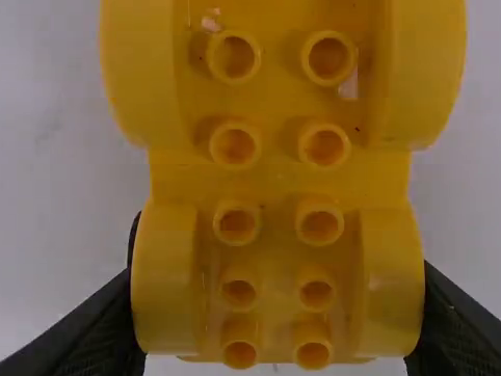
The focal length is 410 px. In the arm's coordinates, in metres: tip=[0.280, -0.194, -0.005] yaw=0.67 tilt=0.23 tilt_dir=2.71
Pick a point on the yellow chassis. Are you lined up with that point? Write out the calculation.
Yellow chassis: pixel (279, 178)
Where the gripper would land: (277, 282)
Error right in the image ≈ 0.002 m
Error up in the image ≈ 0.029 m
Image right, in the arm's axes = (cos(yaw), sin(yaw)) = (cos(0.67), sin(0.67)) = (0.784, 0.621)
Image up, in the arm's axes = (-sin(yaw), cos(yaw)) = (-0.621, 0.784)
Move = error right * image right + error up * image up = 0.002 * (0.784, 0.621) + 0.029 * (-0.621, 0.784) = (-0.016, 0.024) m
Target = tip + move = (0.280, -0.194) + (-0.016, 0.024) = (0.264, -0.170) m
Distance to move = sqrt((-0.016)^2 + 0.024^2) = 0.029 m
Lined up (within 0.02 m)? 0.029 >= 0.02, so no
